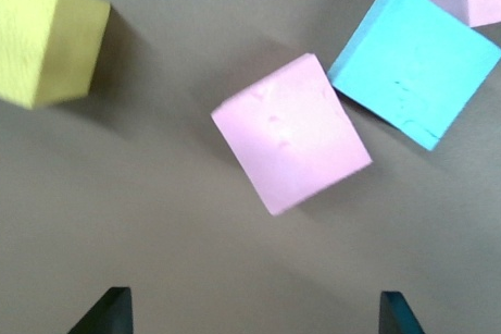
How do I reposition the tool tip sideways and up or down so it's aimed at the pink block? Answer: right: 1.4 centimetres, up: 6.8 centimetres
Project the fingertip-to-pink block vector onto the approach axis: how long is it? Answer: 5.5 centimetres
